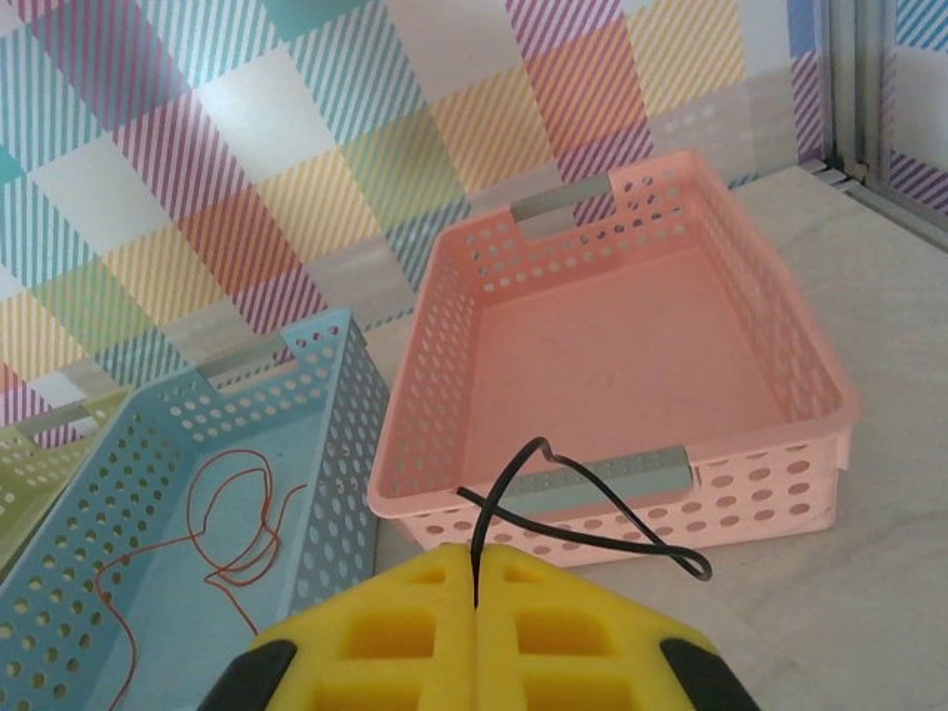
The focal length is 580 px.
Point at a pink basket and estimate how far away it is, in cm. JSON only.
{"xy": [646, 329], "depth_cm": 41.4}
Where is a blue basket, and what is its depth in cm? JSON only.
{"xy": [301, 399], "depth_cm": 48.5}
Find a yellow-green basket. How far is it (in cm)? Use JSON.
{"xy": [37, 473], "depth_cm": 55.7}
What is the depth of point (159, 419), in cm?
48.7
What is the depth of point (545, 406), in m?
0.394
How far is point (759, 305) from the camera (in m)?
0.327
